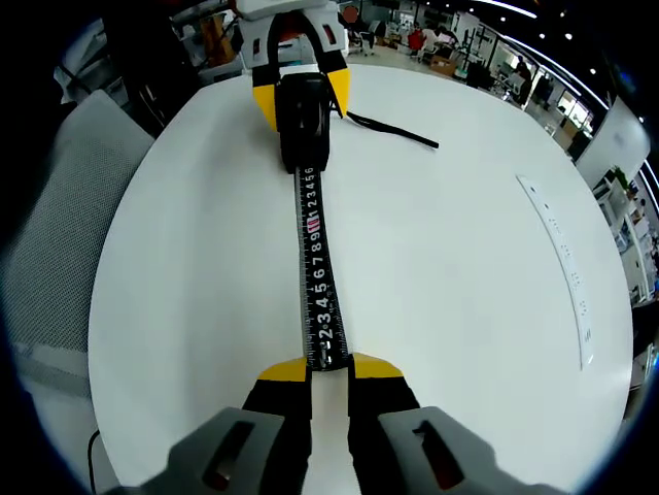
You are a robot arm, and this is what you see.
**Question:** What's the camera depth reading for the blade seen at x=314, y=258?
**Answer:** 14.7 cm

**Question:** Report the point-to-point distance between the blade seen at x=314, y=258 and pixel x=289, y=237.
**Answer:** 3.0 cm

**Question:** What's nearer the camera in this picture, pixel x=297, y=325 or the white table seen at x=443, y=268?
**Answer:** pixel x=297, y=325

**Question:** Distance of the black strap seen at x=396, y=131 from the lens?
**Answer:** 22.8 cm

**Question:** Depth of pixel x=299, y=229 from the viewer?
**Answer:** 16.1 cm

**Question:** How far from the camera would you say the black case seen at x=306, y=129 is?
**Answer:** 15.2 cm

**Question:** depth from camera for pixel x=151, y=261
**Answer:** 14.9 cm

